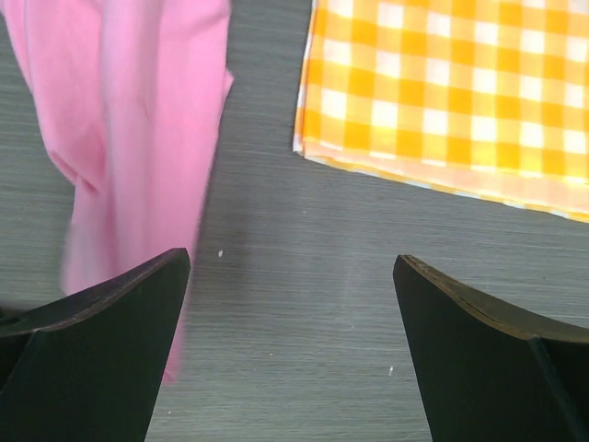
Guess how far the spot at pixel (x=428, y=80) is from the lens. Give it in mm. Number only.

350

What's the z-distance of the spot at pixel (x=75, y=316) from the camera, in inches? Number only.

3.2

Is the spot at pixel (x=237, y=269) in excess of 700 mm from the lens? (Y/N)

N

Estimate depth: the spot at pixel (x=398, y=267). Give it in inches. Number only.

5.8

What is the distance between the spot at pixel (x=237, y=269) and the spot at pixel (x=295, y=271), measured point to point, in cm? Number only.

5.0

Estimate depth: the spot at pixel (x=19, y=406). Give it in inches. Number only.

2.5

